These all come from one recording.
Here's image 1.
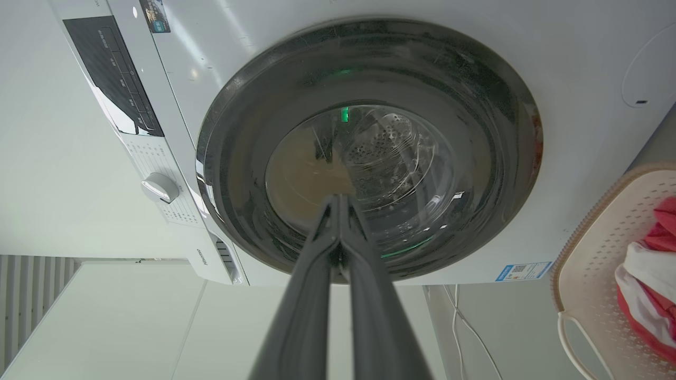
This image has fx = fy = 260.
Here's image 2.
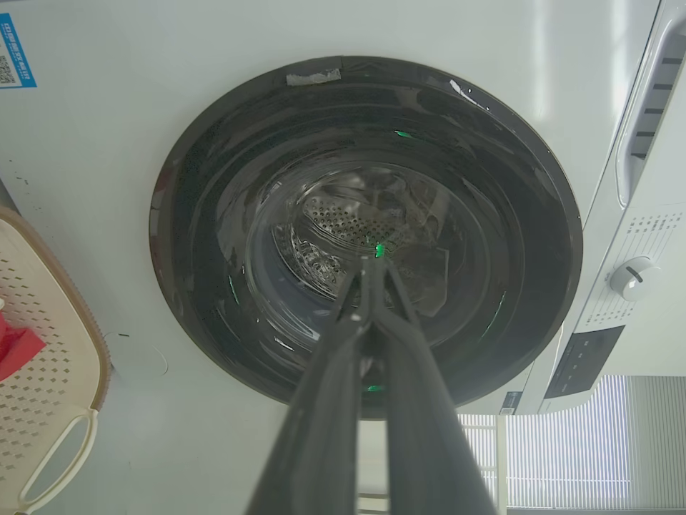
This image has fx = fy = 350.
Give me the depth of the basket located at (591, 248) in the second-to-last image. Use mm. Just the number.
390
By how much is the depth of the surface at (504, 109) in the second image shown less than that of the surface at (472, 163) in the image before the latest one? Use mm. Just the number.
64
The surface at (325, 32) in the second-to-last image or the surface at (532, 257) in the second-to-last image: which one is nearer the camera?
surface at (325, 32) in the second-to-last image
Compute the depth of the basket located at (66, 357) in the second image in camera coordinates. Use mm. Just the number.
468
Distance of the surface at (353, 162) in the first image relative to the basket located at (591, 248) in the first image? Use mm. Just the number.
395
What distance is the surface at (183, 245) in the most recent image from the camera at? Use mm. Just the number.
418
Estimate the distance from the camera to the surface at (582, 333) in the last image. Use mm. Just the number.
484
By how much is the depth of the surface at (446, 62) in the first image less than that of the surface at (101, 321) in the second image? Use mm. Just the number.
303
